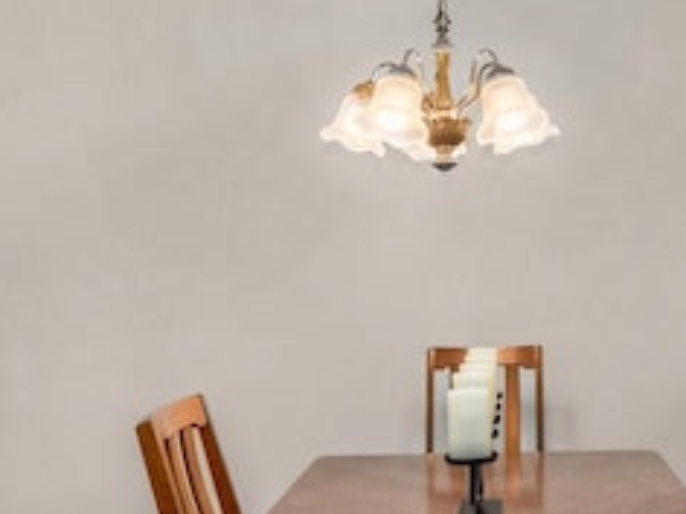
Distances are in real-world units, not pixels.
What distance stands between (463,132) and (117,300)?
2.00 metres

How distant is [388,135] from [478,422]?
0.61m

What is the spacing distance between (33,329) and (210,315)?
624 mm

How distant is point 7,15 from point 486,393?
8.59ft

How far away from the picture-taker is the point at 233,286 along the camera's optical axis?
3.85m

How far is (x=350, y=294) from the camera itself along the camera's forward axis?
381 cm

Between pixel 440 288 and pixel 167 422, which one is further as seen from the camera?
pixel 440 288

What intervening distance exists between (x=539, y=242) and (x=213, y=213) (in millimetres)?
1157

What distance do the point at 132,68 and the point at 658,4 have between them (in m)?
1.87

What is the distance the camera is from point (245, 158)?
3838mm

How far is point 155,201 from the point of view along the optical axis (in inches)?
152

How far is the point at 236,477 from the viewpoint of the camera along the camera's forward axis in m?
3.86

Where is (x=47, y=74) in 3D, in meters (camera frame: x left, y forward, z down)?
(1.01, 3.90, -0.64)

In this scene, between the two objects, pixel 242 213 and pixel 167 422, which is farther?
pixel 242 213

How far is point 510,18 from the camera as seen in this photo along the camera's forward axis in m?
3.74

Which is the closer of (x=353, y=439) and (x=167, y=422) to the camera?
(x=167, y=422)

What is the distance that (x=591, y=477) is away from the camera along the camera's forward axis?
2.52m

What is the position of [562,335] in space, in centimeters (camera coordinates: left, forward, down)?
(-79, 373, 28)

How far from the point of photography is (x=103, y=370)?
3903 millimetres

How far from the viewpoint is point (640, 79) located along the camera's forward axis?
3.69 m

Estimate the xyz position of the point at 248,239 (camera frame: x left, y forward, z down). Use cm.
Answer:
(32, 384, -6)
